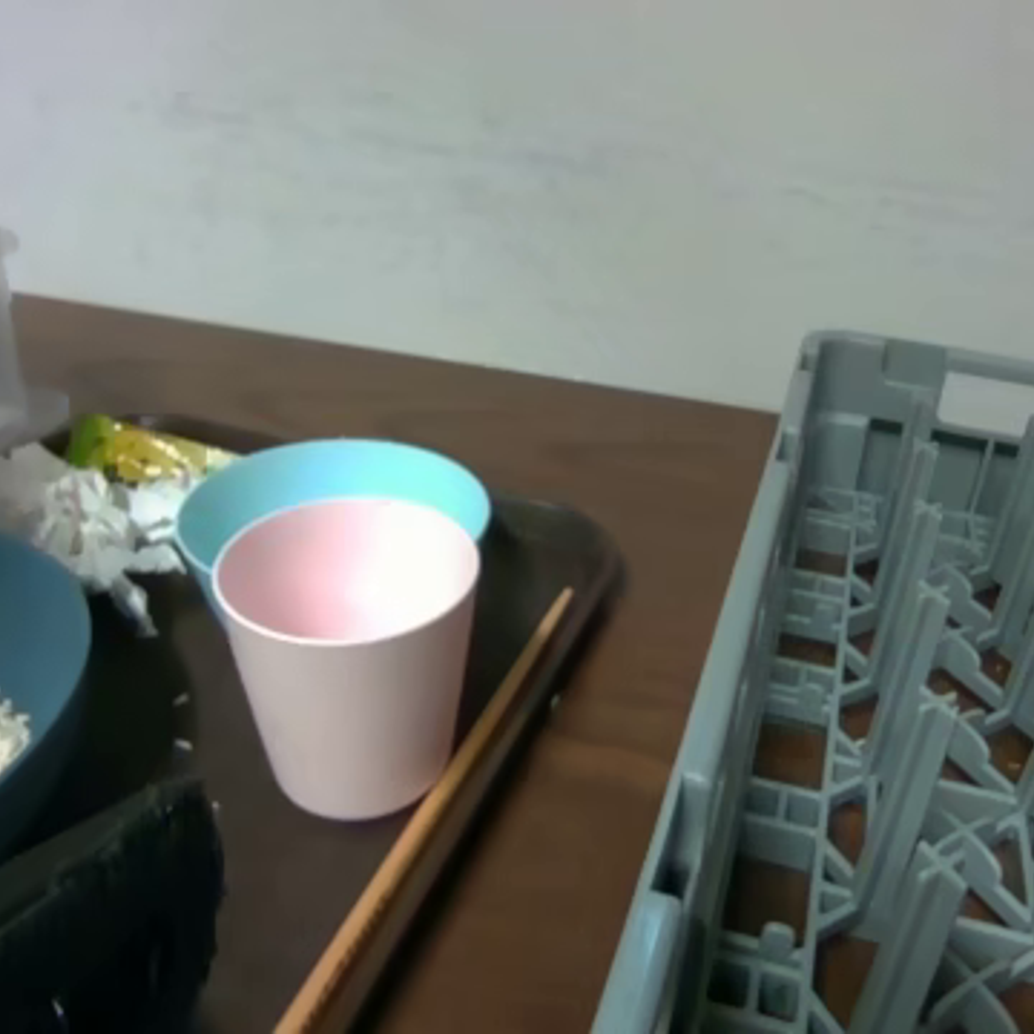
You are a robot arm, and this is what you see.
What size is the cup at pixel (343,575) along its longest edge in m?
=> I'd guess 0.099m.
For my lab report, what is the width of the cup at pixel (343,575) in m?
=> 0.064m
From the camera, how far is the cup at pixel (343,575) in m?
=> Maybe 0.305m.
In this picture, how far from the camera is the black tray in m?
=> It's about 0.280m away.
